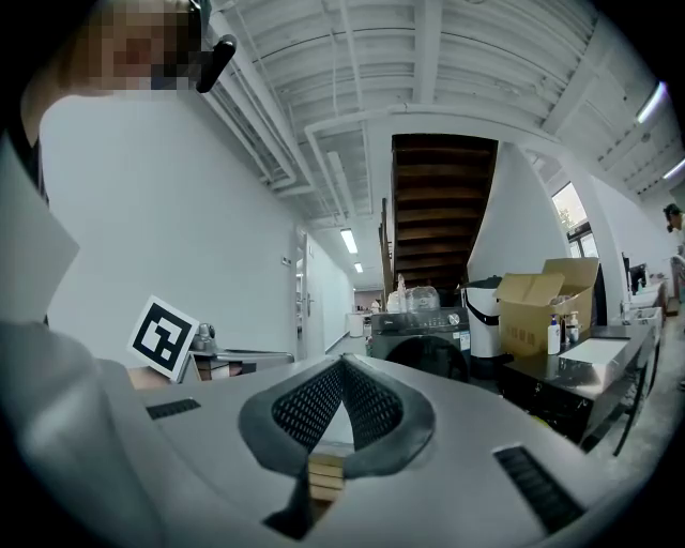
What margin of depth does the point at (387,258) have over the point at (259,232) in metres? Just the number.
1.25
How far do you reckon the point at (429,283) is from the point at (223,264) in metres? Just the number.
2.72
Depth check: which is nearer the camera, the point at (429,283) or the point at (250,179)?
point at (250,179)
nearer the camera? the point at (223,264) or the point at (483,228)
point at (223,264)
If you stretched a string from the point at (331,323) straight to the point at (250,179), how long would it be in metres? Just the number.
2.91
Where along the depth axis is the point at (331,323), counting from the camera in metres? Just the number.
3.35
In three-dimensional space, how far apart are the point at (483,228) and the point at (259,232) in metres? Just the number.
2.78
